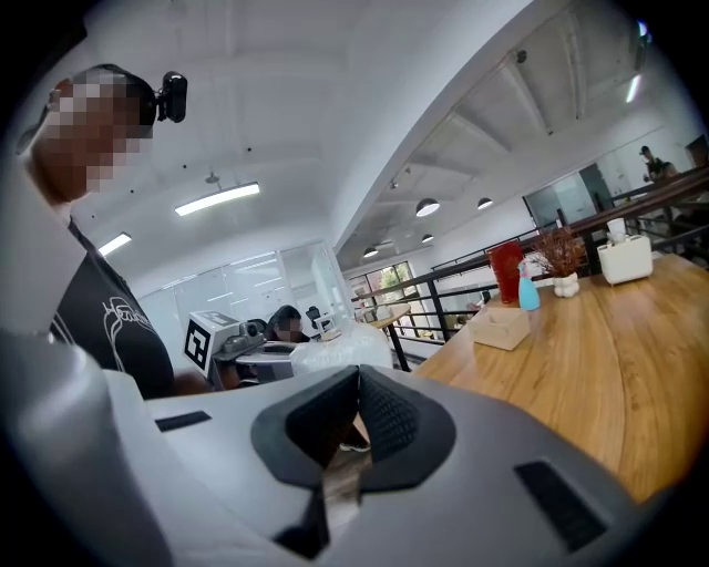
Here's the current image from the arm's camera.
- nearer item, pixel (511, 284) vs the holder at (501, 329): The holder at (501, 329).
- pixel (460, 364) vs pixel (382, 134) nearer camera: Pixel (460, 364).
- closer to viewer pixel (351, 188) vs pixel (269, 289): Pixel (351, 188).
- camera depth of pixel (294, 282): 3.30 metres.
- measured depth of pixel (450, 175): 4.05 metres.
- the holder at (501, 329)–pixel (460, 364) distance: 0.16 metres.
